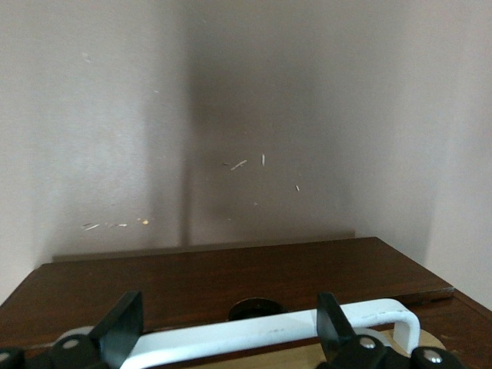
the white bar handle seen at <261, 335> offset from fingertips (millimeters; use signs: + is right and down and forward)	(17, 6, -24)
